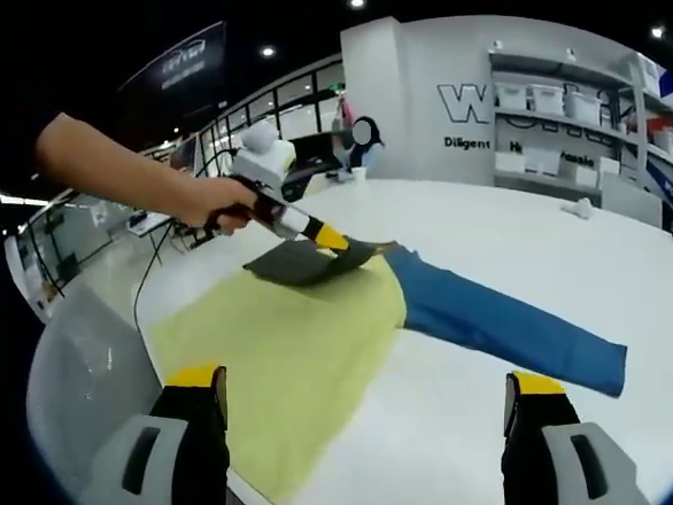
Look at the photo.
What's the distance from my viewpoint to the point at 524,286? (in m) approximately 0.286 m
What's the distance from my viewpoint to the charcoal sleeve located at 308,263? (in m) approximately 0.454 m
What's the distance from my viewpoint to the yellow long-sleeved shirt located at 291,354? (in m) approximately 0.262 m
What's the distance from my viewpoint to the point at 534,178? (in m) approximately 1.449 m
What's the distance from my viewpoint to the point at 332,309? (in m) approximately 0.326 m
